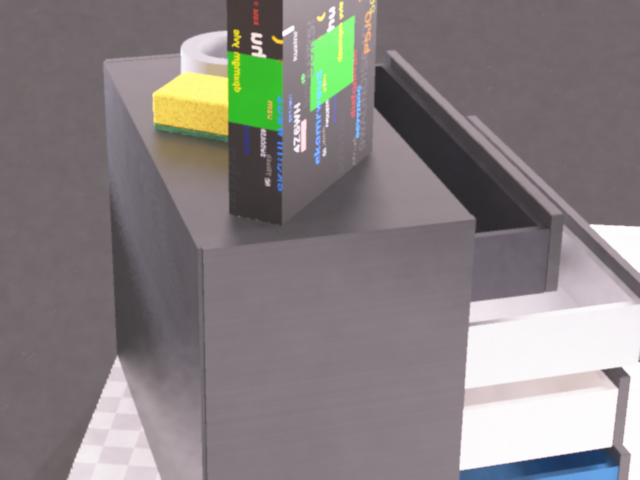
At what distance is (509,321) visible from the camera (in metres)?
1.45

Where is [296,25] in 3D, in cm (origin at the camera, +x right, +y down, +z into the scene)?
(-2.0, -17.8, 129.8)

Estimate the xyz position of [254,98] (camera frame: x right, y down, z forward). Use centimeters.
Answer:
(-5.5, -11.9, 131.4)

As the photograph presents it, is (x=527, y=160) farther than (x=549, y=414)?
Yes

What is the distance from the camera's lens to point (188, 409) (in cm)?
144.3

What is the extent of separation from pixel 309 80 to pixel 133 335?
0.51 m

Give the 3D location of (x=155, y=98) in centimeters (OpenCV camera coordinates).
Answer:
(-16.2, -13.9, 153.6)

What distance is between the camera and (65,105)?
177.40 inches

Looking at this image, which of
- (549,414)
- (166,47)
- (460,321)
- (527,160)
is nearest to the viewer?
(460,321)

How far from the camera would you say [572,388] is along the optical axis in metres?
1.60

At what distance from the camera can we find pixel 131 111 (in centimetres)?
159.6

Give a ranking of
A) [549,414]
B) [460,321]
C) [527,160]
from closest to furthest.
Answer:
1. [460,321]
2. [549,414]
3. [527,160]

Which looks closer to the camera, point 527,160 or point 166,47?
point 527,160

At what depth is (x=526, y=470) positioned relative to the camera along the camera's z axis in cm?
166.2

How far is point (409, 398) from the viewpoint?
1433mm

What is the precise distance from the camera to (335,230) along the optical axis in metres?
1.35

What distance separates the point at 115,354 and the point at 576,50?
2349 millimetres

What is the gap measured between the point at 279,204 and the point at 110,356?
192.4 cm

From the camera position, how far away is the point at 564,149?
426.1 centimetres

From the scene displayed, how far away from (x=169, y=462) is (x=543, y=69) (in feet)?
11.33

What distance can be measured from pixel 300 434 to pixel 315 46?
35.0 cm

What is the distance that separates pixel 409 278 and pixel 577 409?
254 mm
